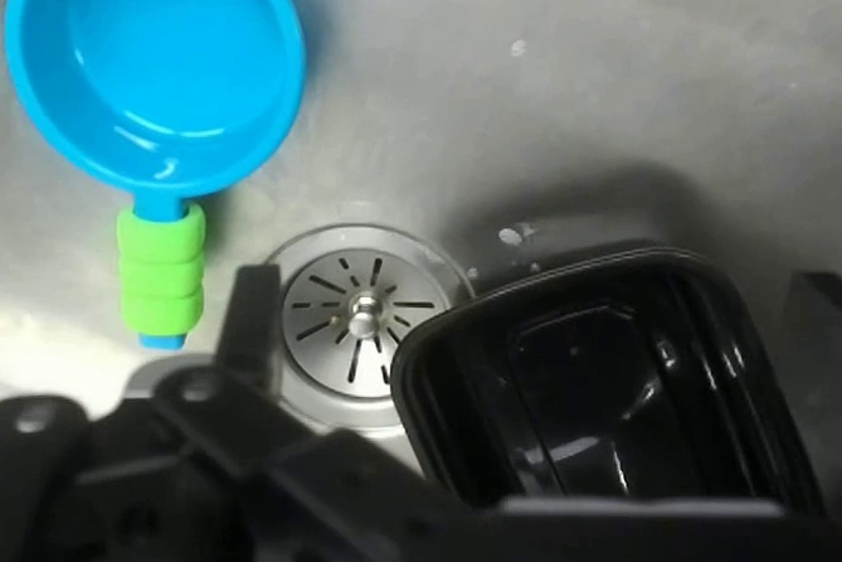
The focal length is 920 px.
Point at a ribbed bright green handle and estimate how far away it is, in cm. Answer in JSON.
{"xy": [161, 271], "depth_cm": 40.0}
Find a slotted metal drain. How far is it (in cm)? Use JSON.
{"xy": [325, 292], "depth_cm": 44.9}
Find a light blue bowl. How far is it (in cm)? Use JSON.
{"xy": [173, 27], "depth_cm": 38.9}
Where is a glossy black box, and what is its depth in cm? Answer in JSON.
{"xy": [621, 373], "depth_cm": 42.7}
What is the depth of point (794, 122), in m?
0.380
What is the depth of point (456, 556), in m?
0.079
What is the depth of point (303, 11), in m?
0.389
